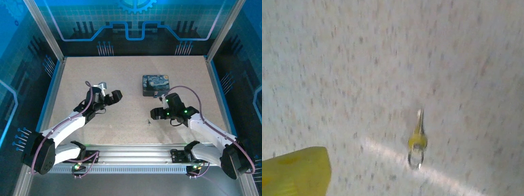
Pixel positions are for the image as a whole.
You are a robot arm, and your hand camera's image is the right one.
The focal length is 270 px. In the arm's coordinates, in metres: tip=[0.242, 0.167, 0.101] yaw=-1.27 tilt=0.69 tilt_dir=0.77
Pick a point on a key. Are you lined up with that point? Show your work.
Key: pixel (417, 138)
Where the gripper would land, going straight down: (482, 130)
Error right in the image ~ -0.047 m
Error up in the image ~ -0.007 m
Image right, in the arm's axes = (cos(yaw), sin(yaw)) = (cos(-1.27), sin(-1.27)) = (0.296, -0.955)
Image up, in the arm's axes = (-sin(yaw), cos(yaw)) = (0.955, 0.296)
Move = error right * image right + error up * image up = -0.047 * (0.296, -0.955) + (-0.007) * (0.955, 0.296) = (-0.021, 0.043) m
Goal = tip + move = (0.242, 0.167) + (-0.021, 0.043) = (0.221, 0.210) m
Distance to move = sqrt((-0.021)**2 + 0.043**2) = 0.048 m
Lined up (within 0.02 m)? 0.048 >= 0.02, so no
